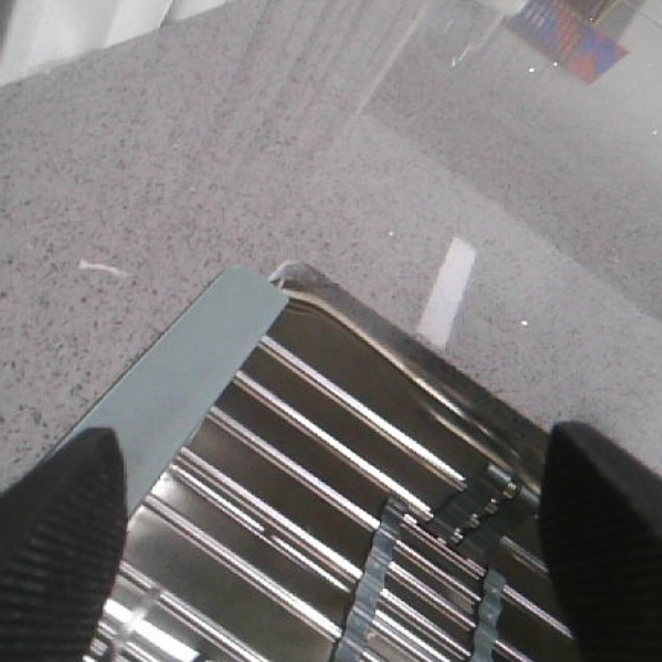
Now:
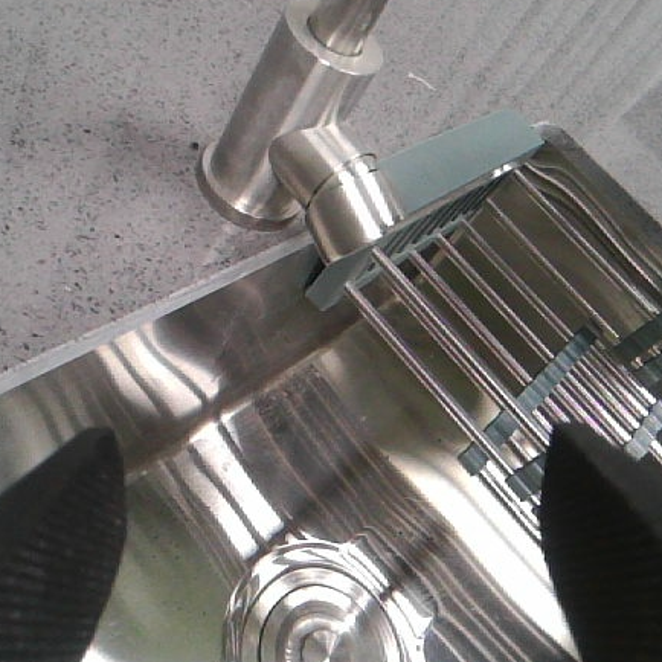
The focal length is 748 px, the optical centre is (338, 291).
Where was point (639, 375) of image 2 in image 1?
[462, 550]
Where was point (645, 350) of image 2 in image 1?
[462, 522]
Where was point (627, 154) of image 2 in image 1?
[389, 267]
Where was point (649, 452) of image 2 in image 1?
[495, 651]
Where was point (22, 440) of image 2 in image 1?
out of view
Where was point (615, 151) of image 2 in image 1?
[374, 269]
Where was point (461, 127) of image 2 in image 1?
[173, 331]
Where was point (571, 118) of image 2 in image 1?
[315, 241]
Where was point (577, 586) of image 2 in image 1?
on the gripper
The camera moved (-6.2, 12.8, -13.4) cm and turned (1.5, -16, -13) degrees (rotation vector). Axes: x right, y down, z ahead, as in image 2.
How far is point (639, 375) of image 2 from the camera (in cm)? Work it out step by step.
Same point in image 1: (462, 550)
Lens distortion: small
Without the rotation = (462, 550) rotated by (-1.5, 16, 13) degrees = (621, 642)
Parallax in y = 642 - 375 = 267 px
Pixels from centre = 642 - 291 = 351 px
Depth = (focal length * move down - pixels from centre * move ahead) / parallax = (748 * 12.8 - 351 * (-13.4)) / 267 = (9574.4 - (-4703.4)) / 267 = 14277.8 / 267 = 53.5 cm
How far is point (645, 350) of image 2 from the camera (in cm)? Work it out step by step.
Same point in image 1: (462, 522)
Lens distortion: small
Without the rotation = (462, 522) rotated by (-1.5, 16, 13) degrees = (628, 612)
Parallax in y = 612 - 350 = 262 px
Pixels from centre = 612 - 291 = 321 px
Depth = (focal length * move down - pixels from centre * move ahead) / parallax = (748 * 12.8 - 321 * (-13.4)) / 262 = (9574.4 - (-4301.4)) / 262 = 13875.8 / 262 = 53.0 cm
